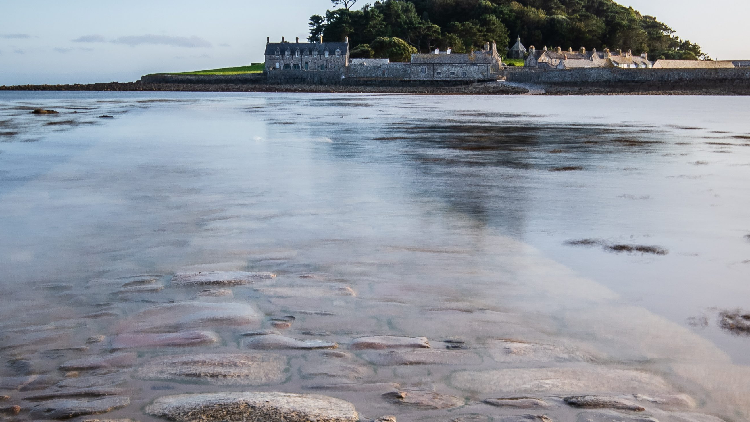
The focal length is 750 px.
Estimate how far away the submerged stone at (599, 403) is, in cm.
368.4
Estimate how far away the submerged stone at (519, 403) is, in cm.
363.9
